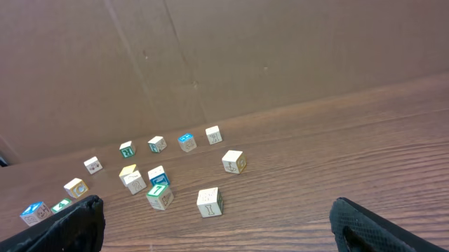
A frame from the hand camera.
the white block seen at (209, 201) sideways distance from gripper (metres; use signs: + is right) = -0.020
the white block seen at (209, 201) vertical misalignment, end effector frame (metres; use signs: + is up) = -0.165
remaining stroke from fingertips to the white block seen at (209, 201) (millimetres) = 179
